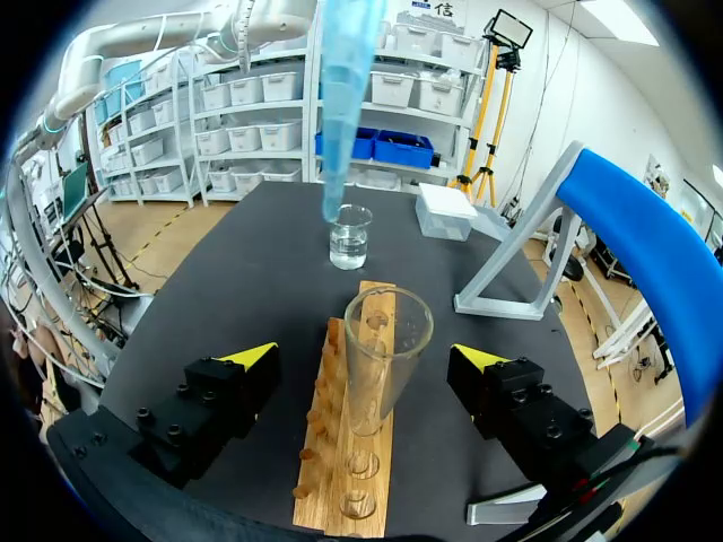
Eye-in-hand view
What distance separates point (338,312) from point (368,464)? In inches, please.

It's about 7.7 in.

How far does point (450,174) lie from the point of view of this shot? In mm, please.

Looks like 1623 mm.

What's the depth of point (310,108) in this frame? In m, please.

It's 1.415 m away.

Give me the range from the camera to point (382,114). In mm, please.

Estimated at 1850 mm.

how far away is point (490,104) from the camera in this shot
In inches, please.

61.4 in or so.

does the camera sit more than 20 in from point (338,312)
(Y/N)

N

